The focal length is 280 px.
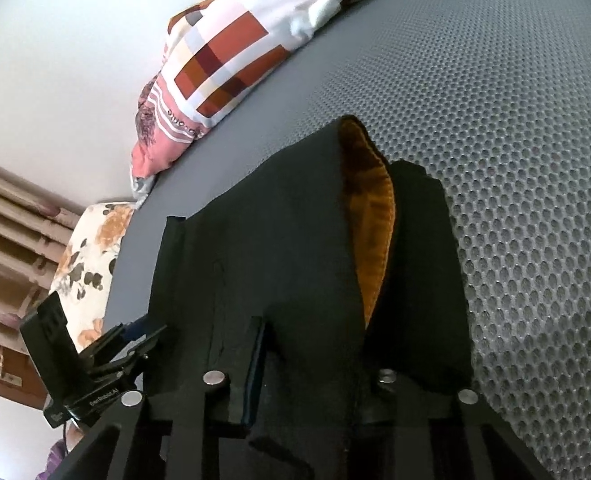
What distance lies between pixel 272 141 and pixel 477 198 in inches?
8.01

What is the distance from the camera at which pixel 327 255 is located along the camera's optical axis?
10.9cm

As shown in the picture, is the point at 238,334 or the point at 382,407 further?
the point at 238,334

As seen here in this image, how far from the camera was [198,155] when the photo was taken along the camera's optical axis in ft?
1.446

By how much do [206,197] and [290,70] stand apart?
0.650 ft

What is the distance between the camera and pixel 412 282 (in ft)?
0.345

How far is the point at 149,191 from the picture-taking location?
2.226ft

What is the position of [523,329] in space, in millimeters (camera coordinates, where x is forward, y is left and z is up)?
(69, -81, -31)

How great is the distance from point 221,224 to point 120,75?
0.631m

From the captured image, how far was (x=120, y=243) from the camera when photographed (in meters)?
0.777

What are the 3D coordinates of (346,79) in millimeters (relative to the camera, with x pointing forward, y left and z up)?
(211, -45, 142)

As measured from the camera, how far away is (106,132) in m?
0.652

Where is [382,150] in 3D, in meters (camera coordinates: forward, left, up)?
(0.152, -0.051, 0.054)

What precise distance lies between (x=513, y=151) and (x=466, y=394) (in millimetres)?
105

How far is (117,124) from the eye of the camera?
2.080 ft

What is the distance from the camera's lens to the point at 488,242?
9.1 cm

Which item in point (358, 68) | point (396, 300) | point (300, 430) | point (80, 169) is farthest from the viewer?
point (80, 169)

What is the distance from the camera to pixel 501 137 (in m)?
0.099

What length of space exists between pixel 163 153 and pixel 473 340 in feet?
1.860

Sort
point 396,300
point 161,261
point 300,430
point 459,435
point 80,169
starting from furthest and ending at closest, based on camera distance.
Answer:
point 80,169, point 161,261, point 396,300, point 300,430, point 459,435

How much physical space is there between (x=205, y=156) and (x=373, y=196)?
13.90 inches

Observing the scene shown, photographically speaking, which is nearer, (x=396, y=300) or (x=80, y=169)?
(x=396, y=300)

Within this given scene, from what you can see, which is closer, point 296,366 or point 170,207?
point 296,366
